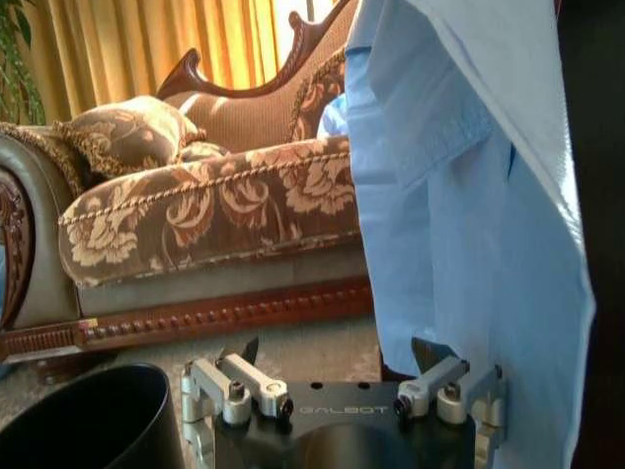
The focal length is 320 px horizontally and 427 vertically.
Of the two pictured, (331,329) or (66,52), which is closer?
(331,329)

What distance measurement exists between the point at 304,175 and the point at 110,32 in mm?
2314

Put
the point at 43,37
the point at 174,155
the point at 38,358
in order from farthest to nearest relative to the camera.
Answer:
the point at 43,37
the point at 174,155
the point at 38,358

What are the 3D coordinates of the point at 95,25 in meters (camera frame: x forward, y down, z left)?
(2.316, -1.128, 1.561)

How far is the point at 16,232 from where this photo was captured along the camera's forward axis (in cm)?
93.6

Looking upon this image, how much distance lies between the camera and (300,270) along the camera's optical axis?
0.97m

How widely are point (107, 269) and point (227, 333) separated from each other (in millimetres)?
376

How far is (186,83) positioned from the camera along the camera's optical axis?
179.4 cm

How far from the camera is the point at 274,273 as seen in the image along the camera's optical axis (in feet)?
3.19

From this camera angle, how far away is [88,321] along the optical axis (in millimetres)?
991

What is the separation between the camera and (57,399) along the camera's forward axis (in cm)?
47.6

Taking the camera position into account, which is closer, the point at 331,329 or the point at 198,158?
the point at 331,329

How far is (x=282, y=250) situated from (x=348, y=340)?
31.4cm

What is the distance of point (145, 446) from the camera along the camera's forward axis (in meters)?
0.38

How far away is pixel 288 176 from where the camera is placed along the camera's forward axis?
866mm

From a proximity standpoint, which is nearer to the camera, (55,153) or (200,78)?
(55,153)

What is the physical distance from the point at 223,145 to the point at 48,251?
89.2 centimetres

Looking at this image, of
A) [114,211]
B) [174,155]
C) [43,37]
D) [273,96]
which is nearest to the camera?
[114,211]

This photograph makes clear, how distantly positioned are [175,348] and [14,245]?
1.664 ft

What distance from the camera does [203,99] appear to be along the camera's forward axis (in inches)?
69.42

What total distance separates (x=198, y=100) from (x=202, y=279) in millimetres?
1066

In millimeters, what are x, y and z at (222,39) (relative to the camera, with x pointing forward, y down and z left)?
(2380, -1083, 665)

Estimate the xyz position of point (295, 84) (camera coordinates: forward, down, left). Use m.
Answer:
(1.758, -0.614, 0.092)
